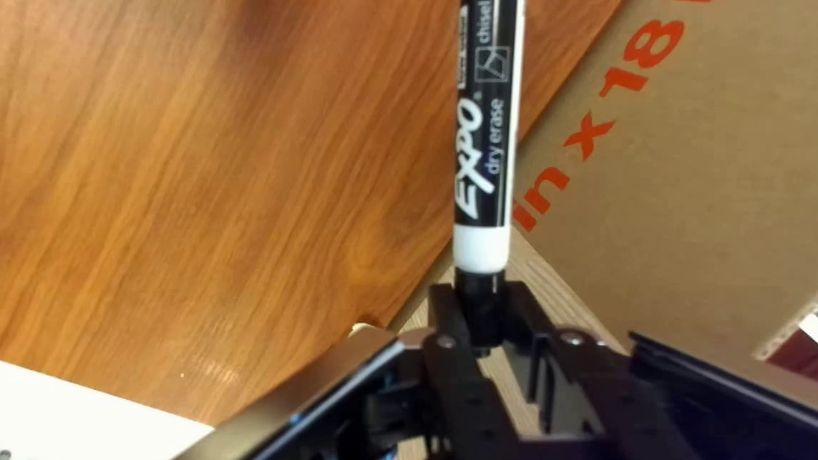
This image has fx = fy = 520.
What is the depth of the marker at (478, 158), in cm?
14.1
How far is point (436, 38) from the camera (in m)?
0.25
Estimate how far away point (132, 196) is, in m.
0.27
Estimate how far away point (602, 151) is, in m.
0.23
